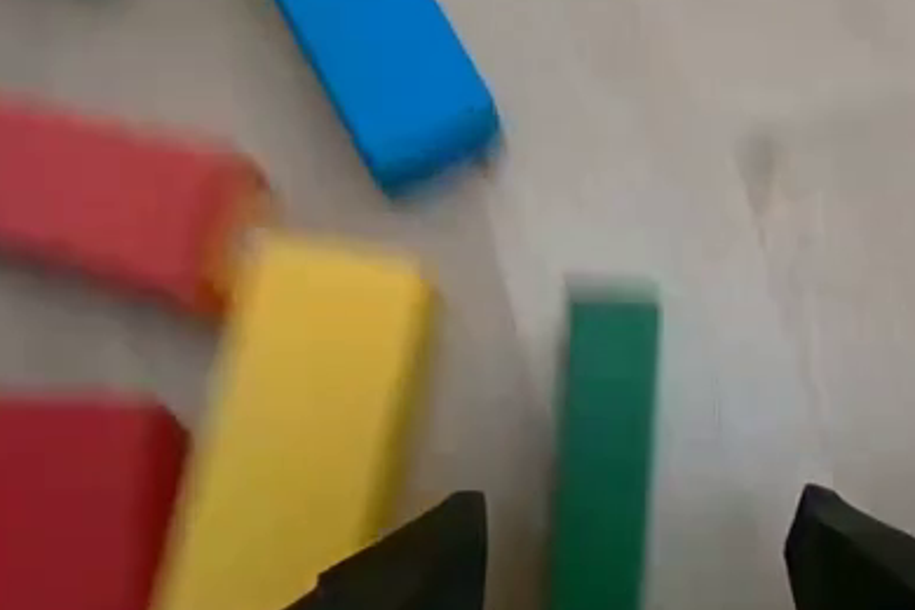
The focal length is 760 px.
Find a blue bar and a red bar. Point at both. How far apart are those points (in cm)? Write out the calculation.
Blue bar: pixel (383, 71), depth: about 13.0 cm
Red bar: pixel (31, 188), depth: about 12.1 cm
Gap in the image plane: about 5.9 cm
Depth gap = 13.0 - 12.1 = 0.9 cm
Straight-line distance = sqrt(gap in the image plane^2 + depth gap^2) = sqrt(5.9^2 + 0.9^2) = 6.0 cm
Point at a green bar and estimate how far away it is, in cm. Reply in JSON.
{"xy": [601, 529], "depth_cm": 12.3}
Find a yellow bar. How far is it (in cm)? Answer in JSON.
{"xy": [301, 435], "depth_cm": 12.1}
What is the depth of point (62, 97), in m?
0.145
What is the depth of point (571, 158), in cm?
14.3
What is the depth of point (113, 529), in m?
0.115
